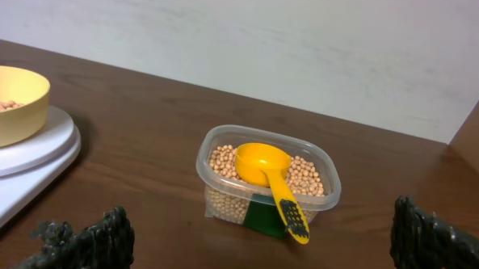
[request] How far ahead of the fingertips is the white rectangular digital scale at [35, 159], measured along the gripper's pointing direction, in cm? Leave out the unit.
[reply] 15.6
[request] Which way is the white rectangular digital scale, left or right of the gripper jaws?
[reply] left
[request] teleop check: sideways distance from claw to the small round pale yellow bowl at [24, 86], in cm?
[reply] 27.2 left
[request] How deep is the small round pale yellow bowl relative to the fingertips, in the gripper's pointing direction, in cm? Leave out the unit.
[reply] 22.7
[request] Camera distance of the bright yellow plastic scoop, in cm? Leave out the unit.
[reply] 27.8
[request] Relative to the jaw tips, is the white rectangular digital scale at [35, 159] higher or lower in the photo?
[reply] higher
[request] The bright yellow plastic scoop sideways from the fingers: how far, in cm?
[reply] 0.5 right
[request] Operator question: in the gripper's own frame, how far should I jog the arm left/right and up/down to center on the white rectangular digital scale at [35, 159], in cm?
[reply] 22.4 left, then 5.7 down
